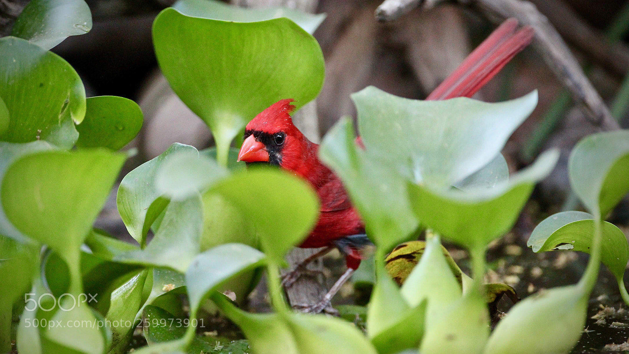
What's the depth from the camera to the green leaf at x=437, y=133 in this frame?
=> Around 40.7 centimeters.
